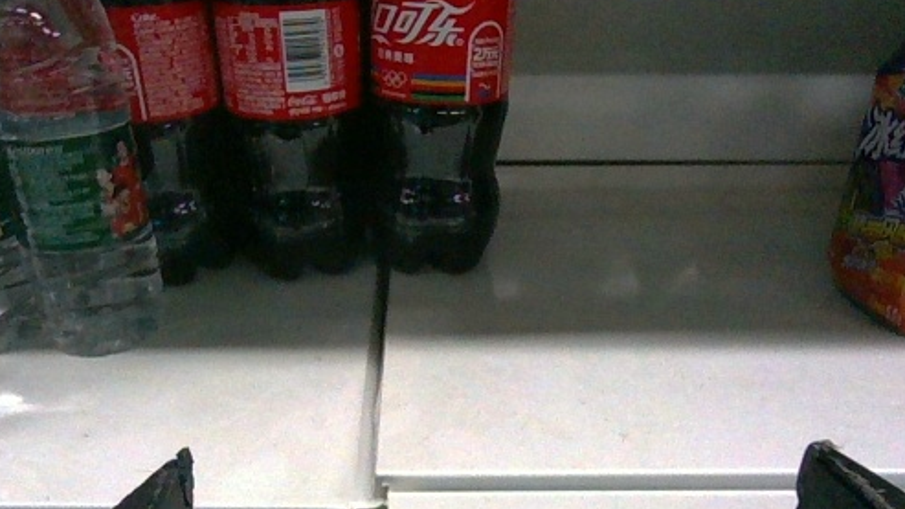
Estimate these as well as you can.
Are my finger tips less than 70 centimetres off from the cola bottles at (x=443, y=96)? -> Yes
